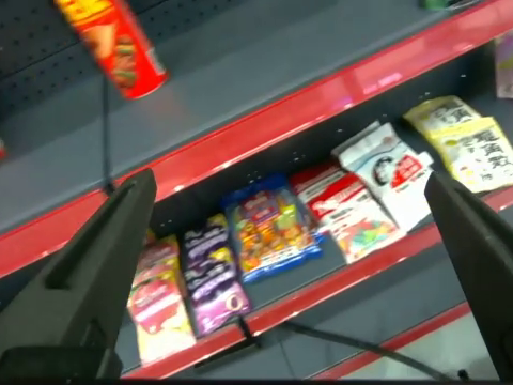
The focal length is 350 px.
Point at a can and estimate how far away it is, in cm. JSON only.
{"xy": [102, 19], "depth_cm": 40.9}
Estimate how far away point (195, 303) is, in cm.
72.9
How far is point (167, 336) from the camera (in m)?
0.705
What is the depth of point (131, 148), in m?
0.407
